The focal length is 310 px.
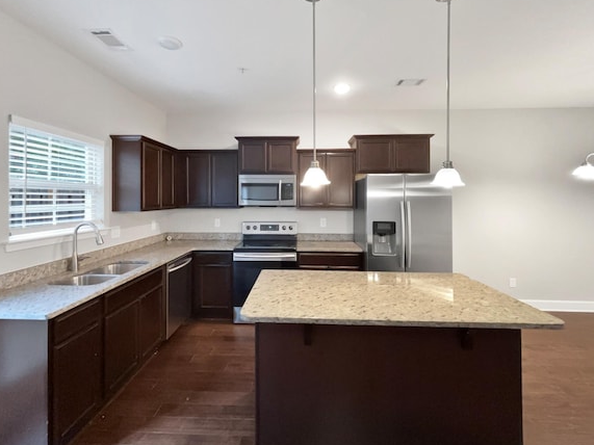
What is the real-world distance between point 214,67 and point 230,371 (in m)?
2.85

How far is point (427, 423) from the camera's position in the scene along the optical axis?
183 centimetres

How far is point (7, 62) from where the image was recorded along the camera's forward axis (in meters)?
2.01

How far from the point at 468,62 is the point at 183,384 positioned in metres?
3.81

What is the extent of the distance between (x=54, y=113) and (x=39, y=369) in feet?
6.36

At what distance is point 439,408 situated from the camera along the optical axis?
5.97ft

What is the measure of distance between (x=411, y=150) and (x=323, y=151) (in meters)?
1.12

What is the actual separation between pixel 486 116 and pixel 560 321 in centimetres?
375

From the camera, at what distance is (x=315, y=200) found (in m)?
4.21

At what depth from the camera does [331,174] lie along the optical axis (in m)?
4.18

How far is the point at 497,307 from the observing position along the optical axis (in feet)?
5.55

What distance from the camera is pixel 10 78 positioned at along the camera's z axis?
2038mm

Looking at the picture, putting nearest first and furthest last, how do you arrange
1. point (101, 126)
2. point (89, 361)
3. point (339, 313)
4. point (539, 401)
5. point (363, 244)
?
point (339, 313) → point (89, 361) → point (539, 401) → point (101, 126) → point (363, 244)

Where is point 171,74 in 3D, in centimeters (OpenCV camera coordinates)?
(-128, -151, 307)

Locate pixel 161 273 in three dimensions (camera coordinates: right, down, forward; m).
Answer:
(-1.36, 0.51, 3.06)

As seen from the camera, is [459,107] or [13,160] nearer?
[13,160]

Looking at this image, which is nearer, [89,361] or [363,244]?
[89,361]

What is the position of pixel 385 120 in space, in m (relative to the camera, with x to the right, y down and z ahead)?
(1.25, -1.46, 4.41)

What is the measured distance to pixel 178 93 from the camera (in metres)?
3.61

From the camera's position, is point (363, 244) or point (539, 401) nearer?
point (539, 401)

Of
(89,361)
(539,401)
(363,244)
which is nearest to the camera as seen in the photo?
(89,361)

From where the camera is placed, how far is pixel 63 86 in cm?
251

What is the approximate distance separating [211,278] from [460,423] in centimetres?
288
